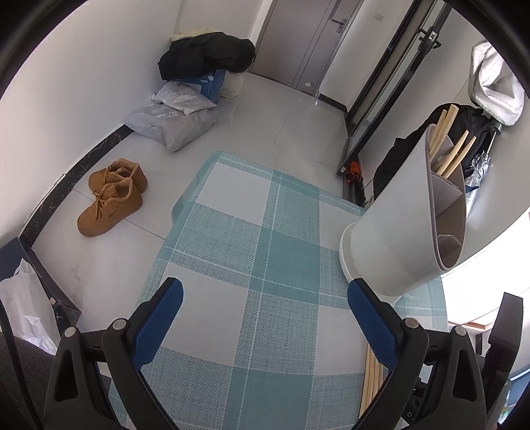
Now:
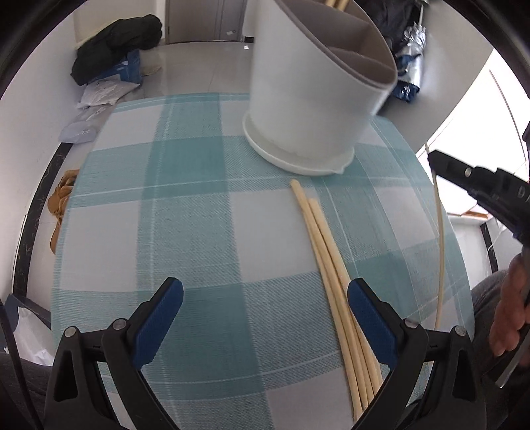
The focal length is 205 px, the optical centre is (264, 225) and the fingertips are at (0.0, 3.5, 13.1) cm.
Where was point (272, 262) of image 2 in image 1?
[335, 363]
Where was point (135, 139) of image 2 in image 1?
[243, 213]
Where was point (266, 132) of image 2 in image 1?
[357, 262]
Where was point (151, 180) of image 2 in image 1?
[259, 272]
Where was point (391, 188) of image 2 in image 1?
[417, 316]
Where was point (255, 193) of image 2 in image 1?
[335, 310]
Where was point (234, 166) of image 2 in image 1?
[325, 281]
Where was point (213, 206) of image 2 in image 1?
[306, 314]
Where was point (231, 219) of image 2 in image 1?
[316, 328]
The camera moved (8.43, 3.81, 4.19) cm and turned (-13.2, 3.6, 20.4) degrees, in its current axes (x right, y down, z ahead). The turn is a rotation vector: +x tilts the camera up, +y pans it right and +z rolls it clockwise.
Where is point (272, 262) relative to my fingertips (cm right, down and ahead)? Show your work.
Match in image 1: (335, 363)
Lens distortion: too large to triangulate
Depth by eye ≈ 13.6 cm
Right of the camera = (x − centre x) × depth / focal length = (272 − 264) × 13.6 / 205 = 0.5 cm
Down from the camera = (y − centre y) × depth / focal length = (262 − 225) × 13.6 / 205 = 2.5 cm
Offset = (right, down, depth) − fingertips = (0.5, 2.5, 13.6) − (0.0, 3.5, 13.1) = (0.5, -1.0, 0.5) cm
Between the fingers? maybe
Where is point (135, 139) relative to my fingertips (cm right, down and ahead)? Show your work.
Match in image 1: (243, 213)
Lens distortion: too large to triangulate
Depth by eye ≈ 16.4 cm
Right of the camera ≈ -13.1 cm
Down from the camera ≈ -8.8 cm
Offset = (right, down, depth) − fingertips = (-13.1, -8.8, 16.4) − (0.0, 3.5, 13.1) = (-13.1, -12.3, 3.3) cm
Between the fingers? no
